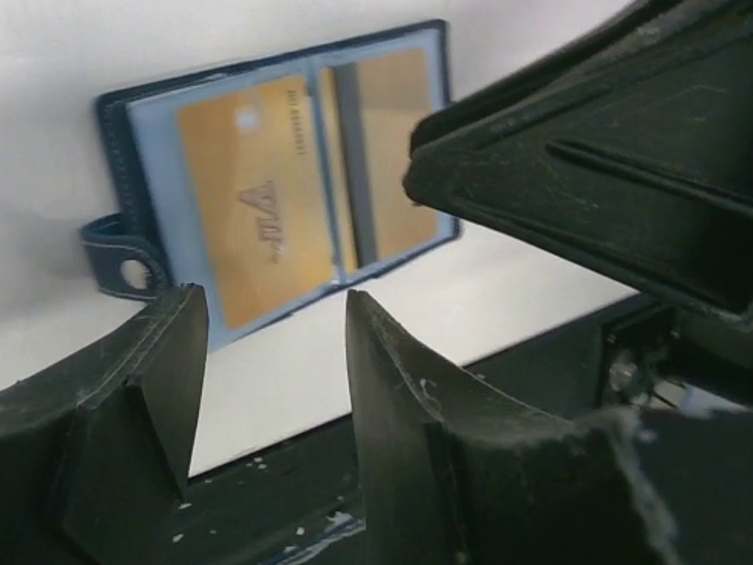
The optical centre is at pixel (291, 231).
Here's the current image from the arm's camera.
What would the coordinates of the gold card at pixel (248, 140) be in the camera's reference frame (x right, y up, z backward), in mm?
(-15, 33, -215)
